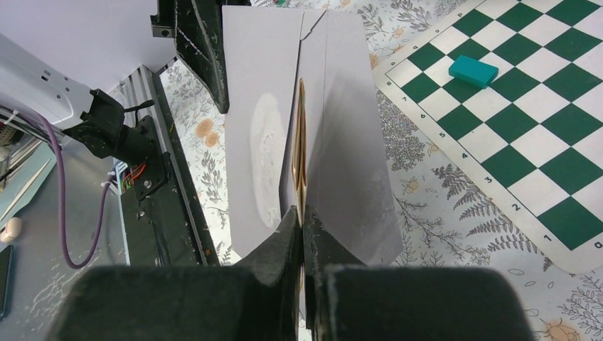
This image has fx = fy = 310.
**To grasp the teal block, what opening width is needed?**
Approximately 3.0 centimetres

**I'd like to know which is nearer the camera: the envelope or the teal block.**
The envelope

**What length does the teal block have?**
Approximately 5.0 centimetres

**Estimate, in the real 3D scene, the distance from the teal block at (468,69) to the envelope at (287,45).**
Approximately 29.6 centimetres

